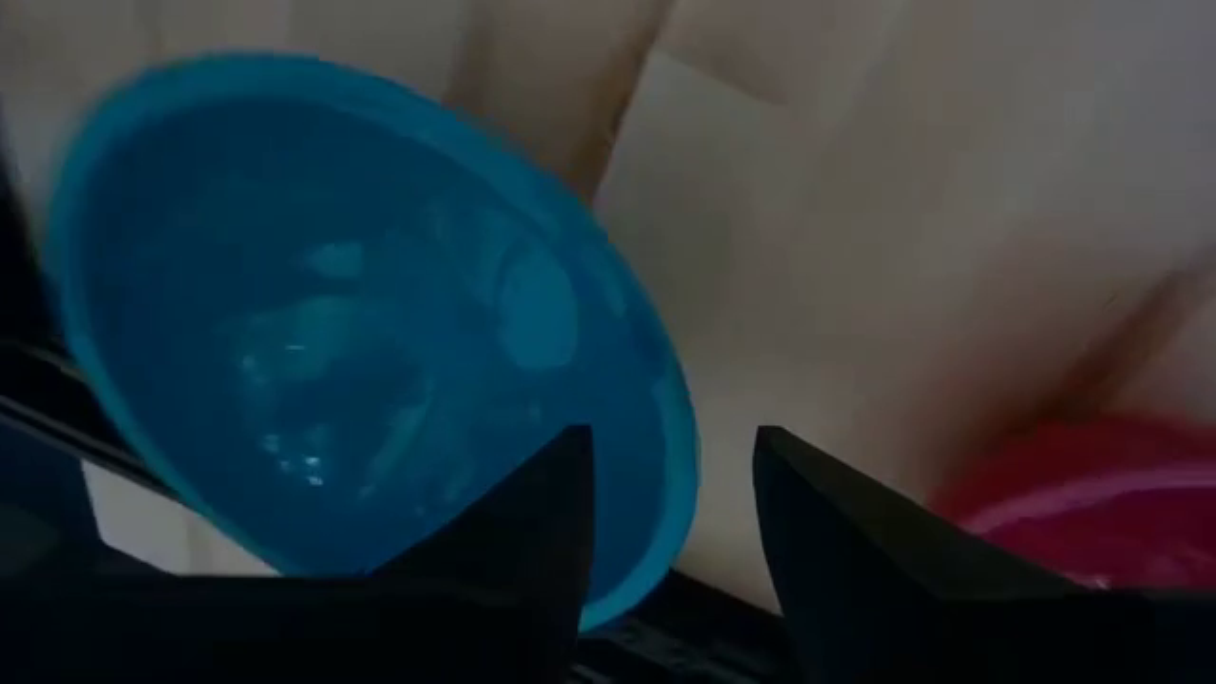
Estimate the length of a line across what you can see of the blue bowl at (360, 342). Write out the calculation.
Actual size ≈ 15.4 cm
Edges: (69, 151), (681, 544)
Size in the image = √((681 − 69)² + (544 − 151)²) = 727 px
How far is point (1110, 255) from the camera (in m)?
0.140
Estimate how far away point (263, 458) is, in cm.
18.9
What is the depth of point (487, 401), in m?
0.181
